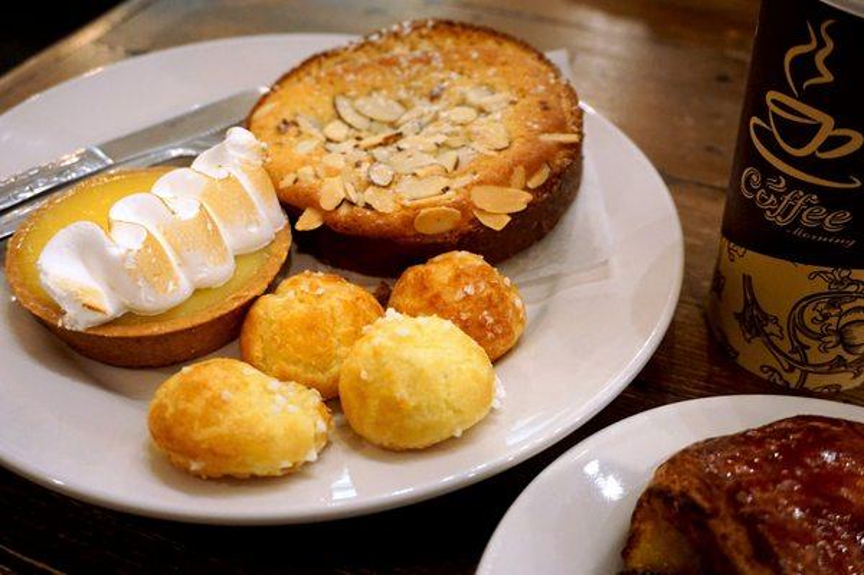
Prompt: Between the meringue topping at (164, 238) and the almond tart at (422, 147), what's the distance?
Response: around 4 inches

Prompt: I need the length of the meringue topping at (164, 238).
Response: around 3 inches

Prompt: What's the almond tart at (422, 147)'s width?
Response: around 4 inches

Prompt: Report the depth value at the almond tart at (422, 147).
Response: around 18 inches

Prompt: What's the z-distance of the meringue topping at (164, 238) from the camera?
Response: around 16 inches

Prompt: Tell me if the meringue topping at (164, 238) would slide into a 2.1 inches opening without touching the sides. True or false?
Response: true

